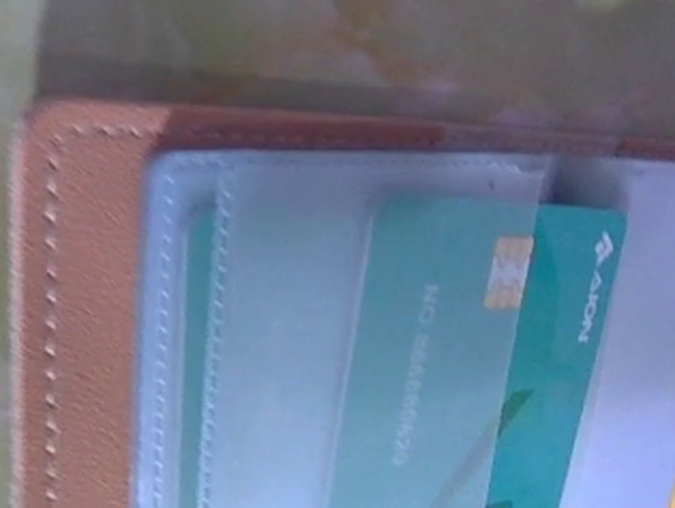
Does the camera see the surface at column 558, row 65 from a shorter distance than the surface at column 266, row 384?
Answer: nope
What is the depth value of the surface at column 517, row 20? Report lengths in centimetres. Reply in plain English.
Answer: Close to 13.1 cm.
What is the Euclidean distance between the surface at column 67, row 408 and the surface at column 7, row 48? Report lengths in centimetres. Reply in plain English.
Answer: Somewhere around 3.9 cm.
